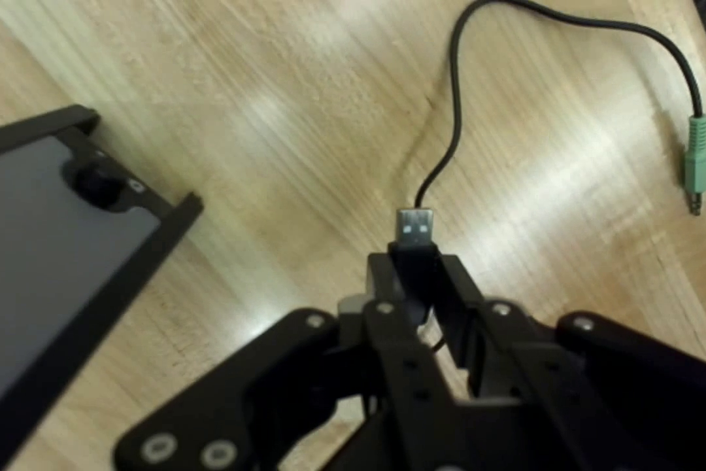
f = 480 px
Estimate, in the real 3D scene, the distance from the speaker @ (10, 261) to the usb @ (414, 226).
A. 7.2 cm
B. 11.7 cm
B
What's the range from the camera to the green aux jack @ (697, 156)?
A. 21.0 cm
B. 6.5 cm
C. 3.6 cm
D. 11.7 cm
A
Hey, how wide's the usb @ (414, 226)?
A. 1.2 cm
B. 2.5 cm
A
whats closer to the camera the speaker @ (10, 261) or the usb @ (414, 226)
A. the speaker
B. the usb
A
